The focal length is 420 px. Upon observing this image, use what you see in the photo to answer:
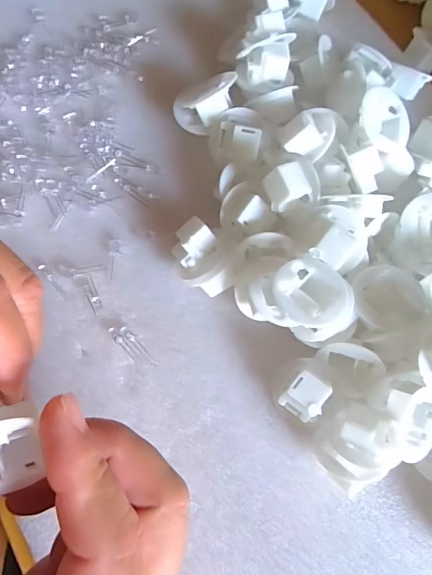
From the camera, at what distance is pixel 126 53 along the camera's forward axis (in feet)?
0.90

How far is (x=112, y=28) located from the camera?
0.28 meters

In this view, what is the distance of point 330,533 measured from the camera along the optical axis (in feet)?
0.62

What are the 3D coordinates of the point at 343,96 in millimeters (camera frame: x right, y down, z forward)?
(69, -104, 241)

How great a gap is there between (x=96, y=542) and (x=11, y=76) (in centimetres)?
27.2

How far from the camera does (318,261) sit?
195 mm

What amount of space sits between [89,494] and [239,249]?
0.14 metres

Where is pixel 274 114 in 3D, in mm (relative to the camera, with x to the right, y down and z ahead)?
(32, -95, 244)

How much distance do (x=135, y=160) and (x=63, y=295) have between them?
8.9 cm

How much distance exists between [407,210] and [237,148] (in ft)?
0.30

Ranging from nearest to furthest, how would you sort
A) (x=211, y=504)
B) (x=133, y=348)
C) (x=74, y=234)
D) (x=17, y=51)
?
1. (x=211, y=504)
2. (x=133, y=348)
3. (x=74, y=234)
4. (x=17, y=51)

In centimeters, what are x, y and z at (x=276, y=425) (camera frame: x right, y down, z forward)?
(3.0, 6.8, 20.6)

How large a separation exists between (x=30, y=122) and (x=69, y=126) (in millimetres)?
24

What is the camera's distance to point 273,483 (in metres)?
0.20

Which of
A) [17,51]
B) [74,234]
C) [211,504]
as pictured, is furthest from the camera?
[17,51]

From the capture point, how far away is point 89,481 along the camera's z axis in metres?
0.11

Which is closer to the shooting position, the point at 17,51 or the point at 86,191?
the point at 86,191

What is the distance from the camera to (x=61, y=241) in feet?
0.78

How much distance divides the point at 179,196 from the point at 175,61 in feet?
0.31

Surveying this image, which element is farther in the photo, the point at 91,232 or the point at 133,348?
the point at 91,232

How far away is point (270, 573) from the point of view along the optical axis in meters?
0.18

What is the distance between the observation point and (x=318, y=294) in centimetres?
18.9
